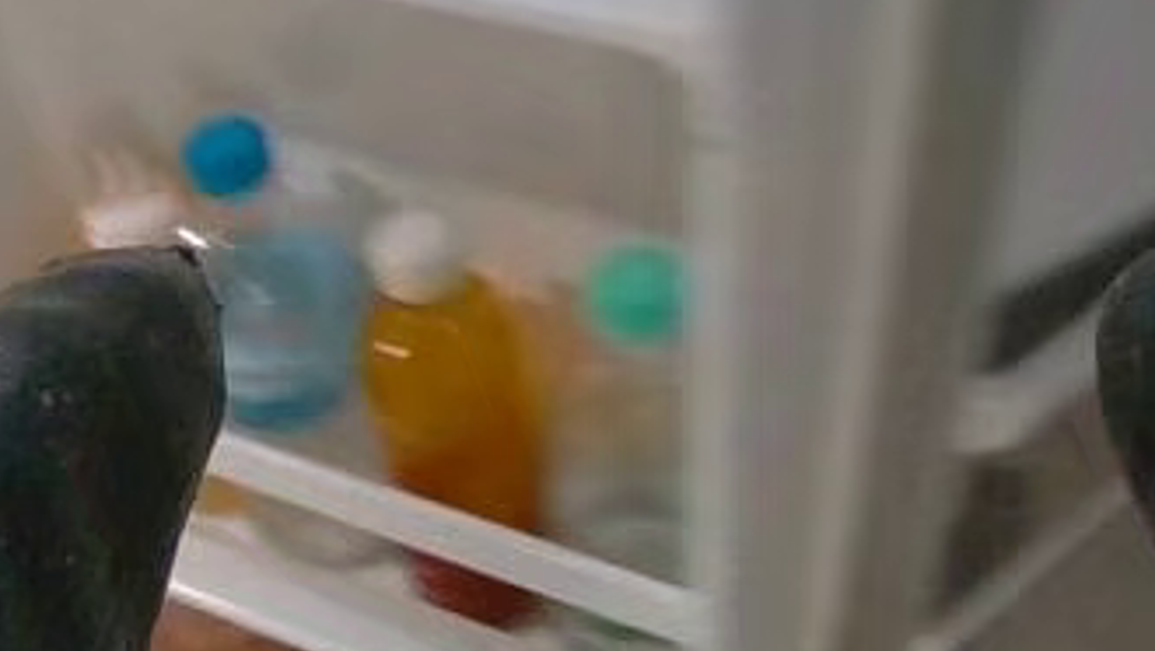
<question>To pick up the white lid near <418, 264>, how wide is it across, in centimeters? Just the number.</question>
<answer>3.6</answer>
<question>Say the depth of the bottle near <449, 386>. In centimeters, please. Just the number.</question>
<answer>50.1</answer>
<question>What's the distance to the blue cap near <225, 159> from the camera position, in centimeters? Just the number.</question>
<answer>49.5</answer>
